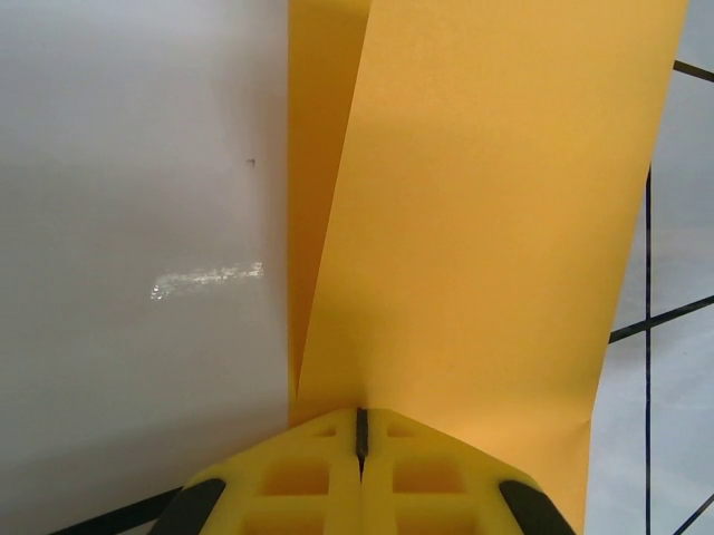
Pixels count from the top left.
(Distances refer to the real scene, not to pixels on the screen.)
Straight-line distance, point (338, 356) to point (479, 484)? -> I'd say 4 cm.
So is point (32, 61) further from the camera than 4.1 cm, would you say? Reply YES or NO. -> YES
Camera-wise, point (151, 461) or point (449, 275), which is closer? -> Point (151, 461) is the nearer one.
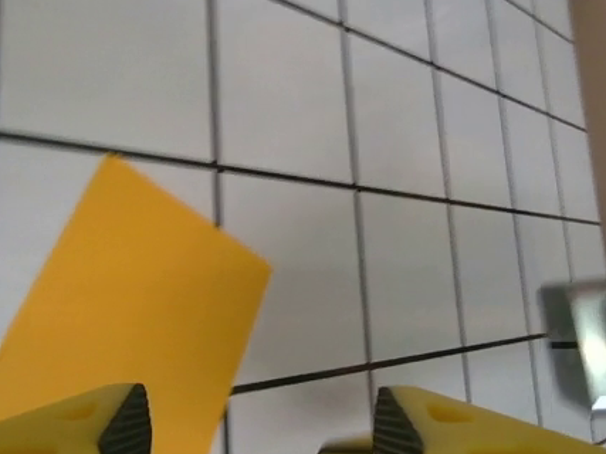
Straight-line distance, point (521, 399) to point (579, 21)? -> I'd say 49 cm.
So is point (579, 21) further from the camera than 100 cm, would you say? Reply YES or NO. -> NO
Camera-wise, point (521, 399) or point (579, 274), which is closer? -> Point (521, 399) is the nearer one.
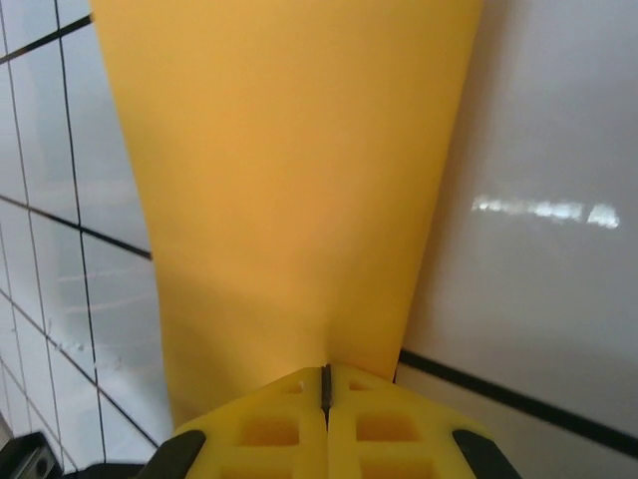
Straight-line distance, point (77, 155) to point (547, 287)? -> I'd say 22 cm.
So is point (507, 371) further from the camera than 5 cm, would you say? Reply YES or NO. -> YES
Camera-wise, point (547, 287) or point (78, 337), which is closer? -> Point (547, 287) is the nearer one.
